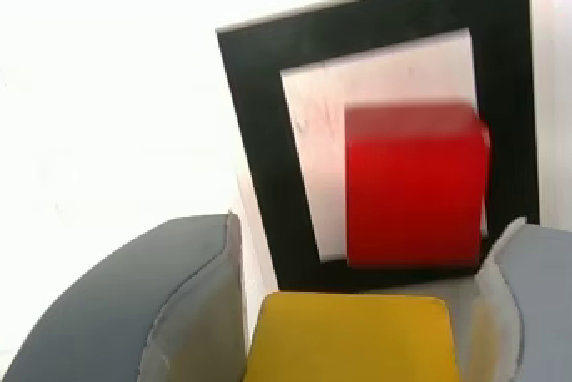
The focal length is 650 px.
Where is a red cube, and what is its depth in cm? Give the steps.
Position in the image: (417, 159)
Edges: (346, 184), (486, 184)
Size in pixels = 486 - 346 = 140 px
Physical size ~ 4.0 cm
Depth = focal length * physical size / size in pixels = 650 * 4.0 / 140 = 18.6 cm
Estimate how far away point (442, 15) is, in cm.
20.3
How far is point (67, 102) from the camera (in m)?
0.233
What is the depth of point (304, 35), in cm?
21.2
